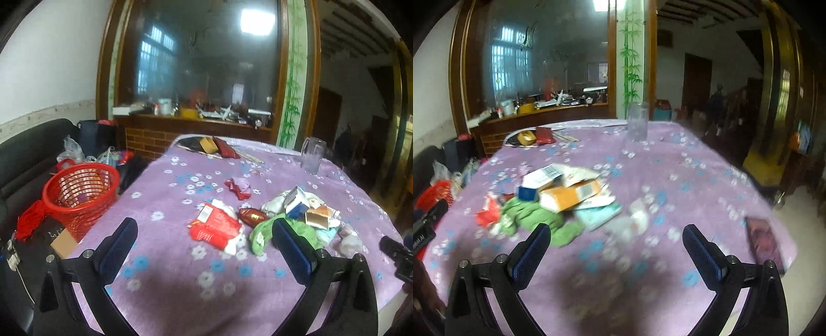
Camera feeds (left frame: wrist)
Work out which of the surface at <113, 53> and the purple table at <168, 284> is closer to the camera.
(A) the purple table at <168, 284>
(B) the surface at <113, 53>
A
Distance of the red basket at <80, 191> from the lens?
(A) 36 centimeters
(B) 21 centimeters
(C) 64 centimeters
A
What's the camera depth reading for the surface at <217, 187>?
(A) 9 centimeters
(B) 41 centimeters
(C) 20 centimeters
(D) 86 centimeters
B
